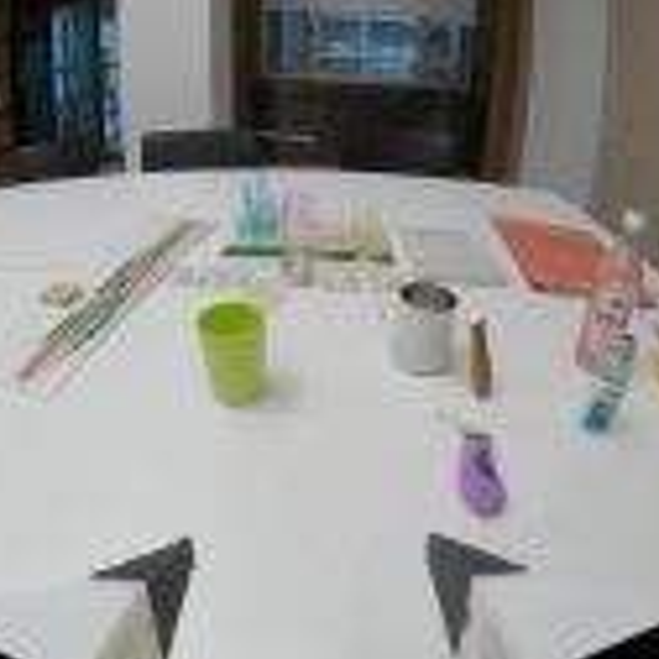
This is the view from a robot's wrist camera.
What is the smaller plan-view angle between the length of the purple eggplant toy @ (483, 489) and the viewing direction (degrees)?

3 degrees

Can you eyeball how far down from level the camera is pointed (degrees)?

32 degrees

